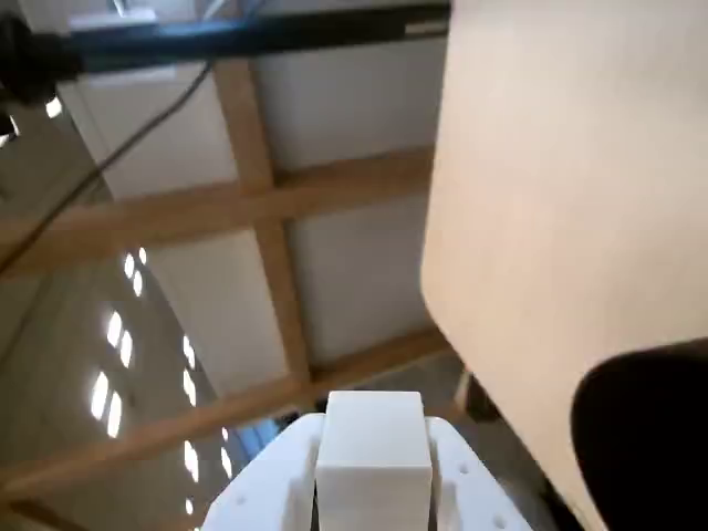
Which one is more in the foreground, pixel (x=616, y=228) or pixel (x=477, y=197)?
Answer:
Pixel (x=616, y=228)
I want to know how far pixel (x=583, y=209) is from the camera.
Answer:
0.23 m
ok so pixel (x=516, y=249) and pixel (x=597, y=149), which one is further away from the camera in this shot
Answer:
Pixel (x=516, y=249)
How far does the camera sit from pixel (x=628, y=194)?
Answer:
0.20 m
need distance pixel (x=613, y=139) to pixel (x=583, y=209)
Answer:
0.04 m
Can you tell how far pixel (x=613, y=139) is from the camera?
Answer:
0.20 m
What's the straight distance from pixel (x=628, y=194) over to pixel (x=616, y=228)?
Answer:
0.02 m
